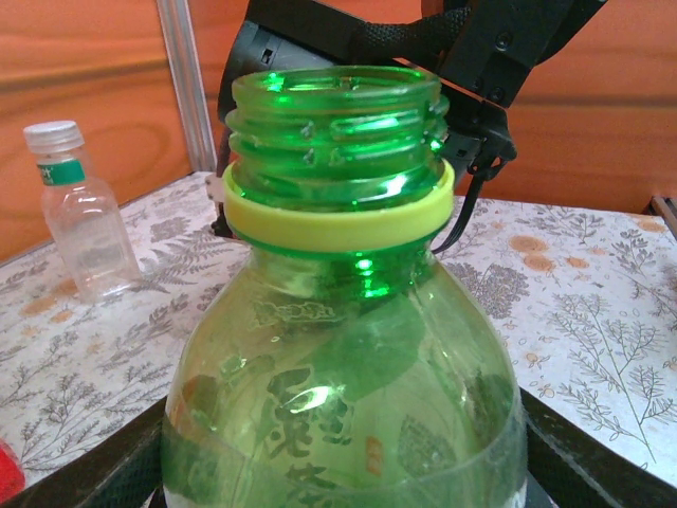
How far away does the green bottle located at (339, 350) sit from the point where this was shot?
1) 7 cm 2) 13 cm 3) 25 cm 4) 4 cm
1

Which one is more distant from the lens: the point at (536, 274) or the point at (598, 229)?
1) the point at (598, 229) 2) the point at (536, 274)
1

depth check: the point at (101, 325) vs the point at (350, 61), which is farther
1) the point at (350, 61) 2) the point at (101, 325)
2

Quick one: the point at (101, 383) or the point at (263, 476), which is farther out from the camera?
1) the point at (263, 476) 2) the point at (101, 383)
2

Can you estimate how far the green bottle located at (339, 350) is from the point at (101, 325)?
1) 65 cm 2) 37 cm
2

